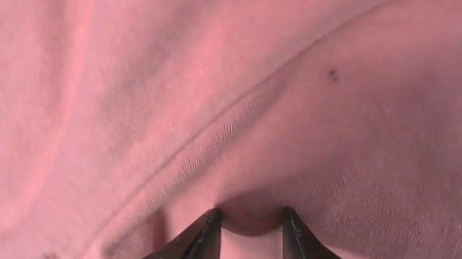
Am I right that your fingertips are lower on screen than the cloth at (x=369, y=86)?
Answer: Yes.
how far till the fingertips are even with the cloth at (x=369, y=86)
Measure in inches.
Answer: Roughly 0.6 inches ahead of the tips.
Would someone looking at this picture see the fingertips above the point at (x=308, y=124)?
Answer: No.
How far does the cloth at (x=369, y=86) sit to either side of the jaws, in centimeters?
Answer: It's 3.8 centimeters right.
